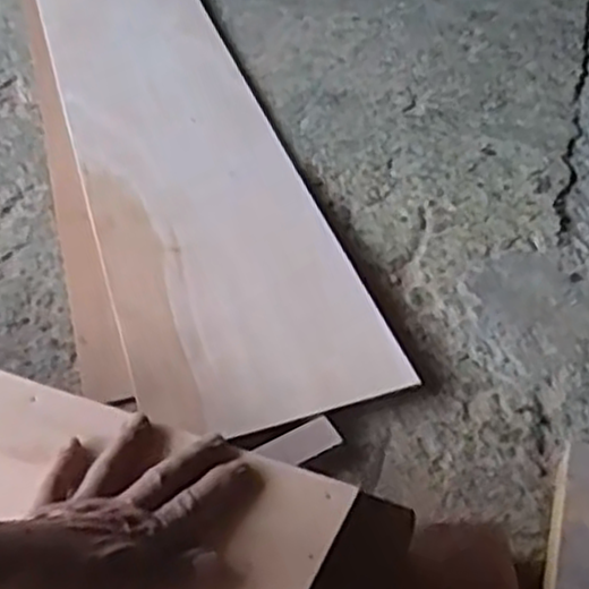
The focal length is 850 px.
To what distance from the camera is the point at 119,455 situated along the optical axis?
1.766 ft

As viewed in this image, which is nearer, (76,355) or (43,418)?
(43,418)

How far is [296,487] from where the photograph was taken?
537mm

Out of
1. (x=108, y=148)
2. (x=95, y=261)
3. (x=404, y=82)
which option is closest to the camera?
(x=95, y=261)

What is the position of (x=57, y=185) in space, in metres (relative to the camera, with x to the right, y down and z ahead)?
(-0.258, -0.119, 0.919)

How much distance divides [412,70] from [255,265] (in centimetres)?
44.2

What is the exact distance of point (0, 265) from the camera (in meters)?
0.84

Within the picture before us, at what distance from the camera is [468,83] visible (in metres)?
1.06

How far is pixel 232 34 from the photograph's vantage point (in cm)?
114.3

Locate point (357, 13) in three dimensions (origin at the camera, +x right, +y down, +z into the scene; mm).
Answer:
(88, -396, 1191)

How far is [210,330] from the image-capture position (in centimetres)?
74.2

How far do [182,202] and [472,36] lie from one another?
20.25 inches

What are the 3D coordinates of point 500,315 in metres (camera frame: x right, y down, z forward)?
(0.185, 0.019, 0.773)

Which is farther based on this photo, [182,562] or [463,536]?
[463,536]

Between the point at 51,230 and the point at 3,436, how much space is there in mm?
351

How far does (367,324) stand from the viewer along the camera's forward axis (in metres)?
0.71

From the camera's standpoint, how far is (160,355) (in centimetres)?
72.9

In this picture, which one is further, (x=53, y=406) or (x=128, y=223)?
(x=128, y=223)

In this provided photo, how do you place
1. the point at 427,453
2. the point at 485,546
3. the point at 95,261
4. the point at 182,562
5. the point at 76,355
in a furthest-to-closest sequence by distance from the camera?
the point at 95,261, the point at 76,355, the point at 427,453, the point at 485,546, the point at 182,562

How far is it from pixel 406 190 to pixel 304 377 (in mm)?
303

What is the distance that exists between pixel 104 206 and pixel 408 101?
0.39 m

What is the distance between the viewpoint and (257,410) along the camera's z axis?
679 mm

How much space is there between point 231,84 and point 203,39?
119mm
